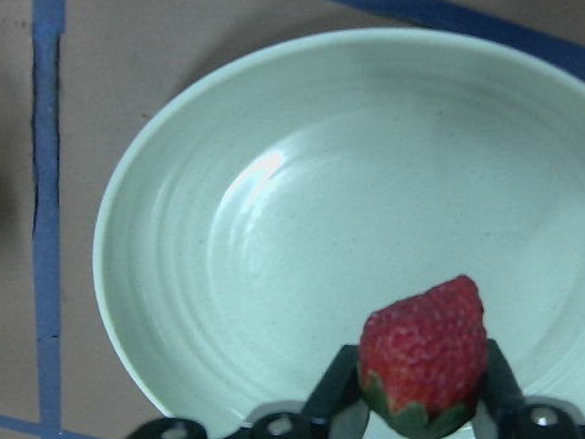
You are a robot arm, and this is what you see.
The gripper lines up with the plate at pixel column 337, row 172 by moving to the left.
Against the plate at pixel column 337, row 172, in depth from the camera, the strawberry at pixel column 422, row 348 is closer.
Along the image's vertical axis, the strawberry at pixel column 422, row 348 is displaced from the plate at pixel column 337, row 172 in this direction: down.
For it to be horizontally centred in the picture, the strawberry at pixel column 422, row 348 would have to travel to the left.
